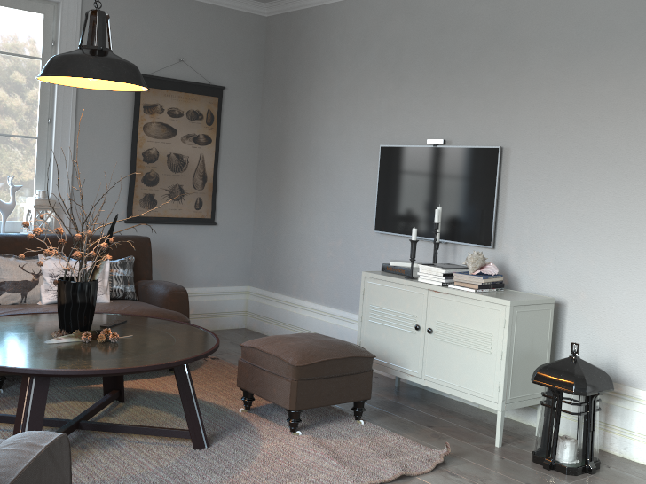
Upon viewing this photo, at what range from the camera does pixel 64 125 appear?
566cm

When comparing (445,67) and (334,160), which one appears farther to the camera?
(334,160)

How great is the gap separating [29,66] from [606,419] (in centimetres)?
438

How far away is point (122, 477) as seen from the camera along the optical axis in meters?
3.31

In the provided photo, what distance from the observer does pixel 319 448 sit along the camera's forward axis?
12.3ft

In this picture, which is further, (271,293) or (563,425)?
(271,293)

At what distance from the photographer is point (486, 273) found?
4259mm

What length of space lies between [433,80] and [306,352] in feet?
6.93

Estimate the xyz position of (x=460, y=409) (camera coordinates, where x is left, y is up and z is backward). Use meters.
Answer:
(-0.82, -0.99, -4.68)

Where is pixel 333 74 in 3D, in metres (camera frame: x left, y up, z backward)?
(-0.08, 1.27, -5.92)

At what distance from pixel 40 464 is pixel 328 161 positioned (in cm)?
414

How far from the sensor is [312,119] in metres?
6.11

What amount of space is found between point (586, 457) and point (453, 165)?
6.43ft

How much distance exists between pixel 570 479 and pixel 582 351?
0.82 m

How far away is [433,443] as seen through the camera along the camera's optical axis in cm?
402

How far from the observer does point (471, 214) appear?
4782 mm

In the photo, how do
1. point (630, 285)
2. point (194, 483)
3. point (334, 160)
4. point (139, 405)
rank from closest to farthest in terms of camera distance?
point (194, 483) → point (630, 285) → point (139, 405) → point (334, 160)

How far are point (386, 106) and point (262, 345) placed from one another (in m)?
2.11

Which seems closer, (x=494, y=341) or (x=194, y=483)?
(x=194, y=483)

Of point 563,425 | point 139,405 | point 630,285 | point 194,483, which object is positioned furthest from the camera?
point 139,405

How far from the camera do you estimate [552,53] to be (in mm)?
4370

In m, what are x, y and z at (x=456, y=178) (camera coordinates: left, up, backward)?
(-0.83, 0.40, -4.88)

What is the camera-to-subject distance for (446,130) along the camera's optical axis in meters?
5.00
